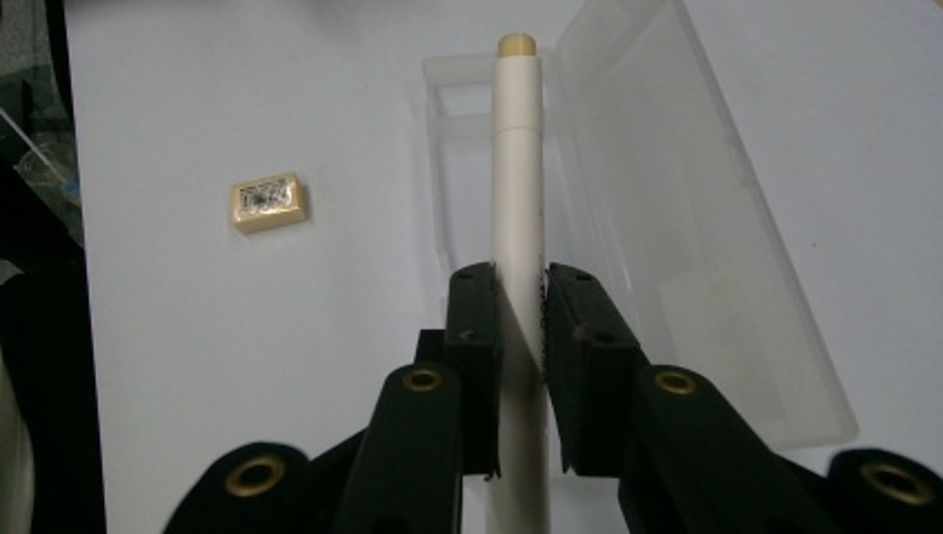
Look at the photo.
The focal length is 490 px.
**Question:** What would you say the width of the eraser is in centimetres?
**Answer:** 3.4

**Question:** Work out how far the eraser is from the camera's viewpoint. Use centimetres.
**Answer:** 23.2

